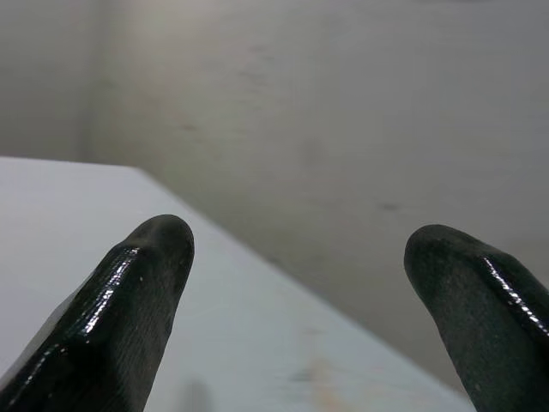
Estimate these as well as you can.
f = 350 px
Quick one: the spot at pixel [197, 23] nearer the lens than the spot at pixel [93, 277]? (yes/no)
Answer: no
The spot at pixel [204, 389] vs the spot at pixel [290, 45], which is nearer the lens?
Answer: the spot at pixel [204, 389]
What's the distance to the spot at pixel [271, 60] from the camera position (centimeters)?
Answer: 74.5 cm
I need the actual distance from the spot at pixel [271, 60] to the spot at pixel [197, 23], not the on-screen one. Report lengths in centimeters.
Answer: 26.1 cm
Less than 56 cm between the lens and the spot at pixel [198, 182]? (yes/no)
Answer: no
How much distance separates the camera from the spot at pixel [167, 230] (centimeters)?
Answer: 8.9 cm
